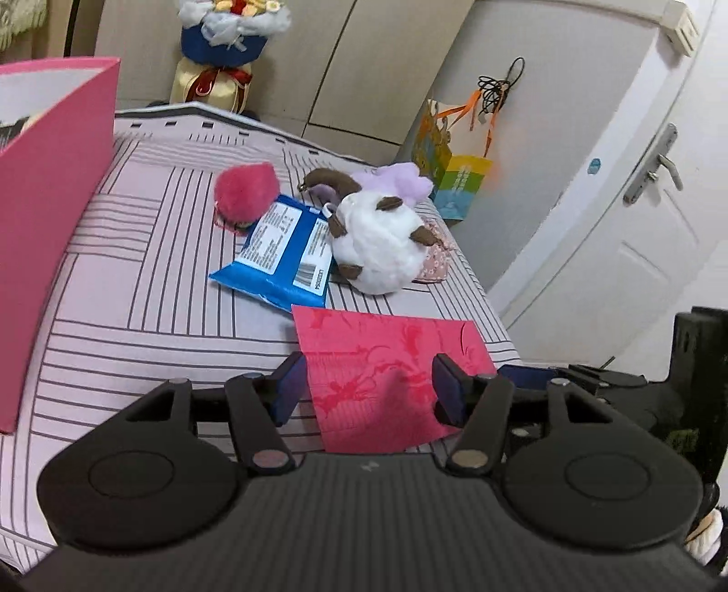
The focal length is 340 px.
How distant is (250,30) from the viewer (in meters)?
0.510

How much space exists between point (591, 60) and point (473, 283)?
22.49 inches

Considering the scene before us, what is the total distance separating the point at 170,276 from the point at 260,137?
0.289 meters

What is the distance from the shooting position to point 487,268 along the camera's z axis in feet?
2.414

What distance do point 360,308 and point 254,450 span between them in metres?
0.205

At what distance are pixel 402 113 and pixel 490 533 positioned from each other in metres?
1.156

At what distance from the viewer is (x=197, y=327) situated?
0.635ft

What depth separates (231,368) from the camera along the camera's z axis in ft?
0.608

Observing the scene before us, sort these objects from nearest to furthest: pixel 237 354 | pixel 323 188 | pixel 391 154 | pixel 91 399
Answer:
1. pixel 91 399
2. pixel 237 354
3. pixel 323 188
4. pixel 391 154

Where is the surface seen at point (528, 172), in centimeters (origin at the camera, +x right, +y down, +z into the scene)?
(33.9, -22.7, 63.6)

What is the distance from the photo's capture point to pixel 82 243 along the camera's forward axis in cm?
18.7

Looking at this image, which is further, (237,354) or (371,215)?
(371,215)

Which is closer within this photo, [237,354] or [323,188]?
[237,354]

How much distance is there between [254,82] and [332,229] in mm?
813

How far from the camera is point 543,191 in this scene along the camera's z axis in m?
0.601

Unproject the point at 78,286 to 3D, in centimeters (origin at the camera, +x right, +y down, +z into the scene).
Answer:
(-19.3, 0.5, 16.6)

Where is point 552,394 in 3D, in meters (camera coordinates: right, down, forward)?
(0.054, 0.033, 0.084)

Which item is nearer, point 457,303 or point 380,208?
point 380,208

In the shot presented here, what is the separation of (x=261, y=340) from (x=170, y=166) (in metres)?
0.219

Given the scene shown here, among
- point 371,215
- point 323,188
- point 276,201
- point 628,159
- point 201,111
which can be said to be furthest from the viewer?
point 628,159

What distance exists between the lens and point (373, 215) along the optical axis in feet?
0.796

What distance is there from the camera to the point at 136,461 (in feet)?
0.164

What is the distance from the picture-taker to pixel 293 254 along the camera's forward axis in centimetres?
24.6
